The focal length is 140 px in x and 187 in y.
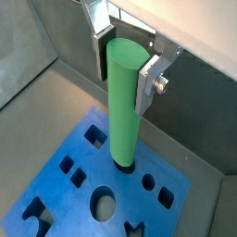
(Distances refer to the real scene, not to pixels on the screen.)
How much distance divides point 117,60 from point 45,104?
353 millimetres

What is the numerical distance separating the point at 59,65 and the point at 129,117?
0.414 m

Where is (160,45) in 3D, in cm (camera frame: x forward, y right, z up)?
(10.2, 3.2, 3.9)

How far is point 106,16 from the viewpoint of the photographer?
0.409 feet

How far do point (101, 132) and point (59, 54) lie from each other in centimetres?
30.2

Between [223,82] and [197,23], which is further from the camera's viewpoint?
[223,82]

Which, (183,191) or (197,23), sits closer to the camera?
(197,23)

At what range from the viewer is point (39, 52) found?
0.470m

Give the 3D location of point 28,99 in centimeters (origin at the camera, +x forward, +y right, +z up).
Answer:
(42.1, -25.7, 4.2)

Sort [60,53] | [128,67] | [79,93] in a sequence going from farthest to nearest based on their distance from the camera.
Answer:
[60,53]
[79,93]
[128,67]

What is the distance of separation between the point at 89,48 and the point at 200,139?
0.310 meters

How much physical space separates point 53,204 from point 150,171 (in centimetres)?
17.3

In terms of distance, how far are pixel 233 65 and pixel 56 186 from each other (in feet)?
0.890

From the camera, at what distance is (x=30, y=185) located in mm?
259

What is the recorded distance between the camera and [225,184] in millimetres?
279

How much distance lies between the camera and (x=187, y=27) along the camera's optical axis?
6.6 centimetres

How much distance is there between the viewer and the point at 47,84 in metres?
0.445

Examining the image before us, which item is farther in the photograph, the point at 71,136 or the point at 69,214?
the point at 71,136

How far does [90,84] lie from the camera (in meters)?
0.437

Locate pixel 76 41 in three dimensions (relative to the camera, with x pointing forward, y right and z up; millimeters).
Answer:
(400, -110, 161)

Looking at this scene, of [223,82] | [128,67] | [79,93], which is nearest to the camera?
[128,67]

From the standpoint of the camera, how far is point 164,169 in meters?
0.259

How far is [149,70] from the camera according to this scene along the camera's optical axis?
0.352 feet
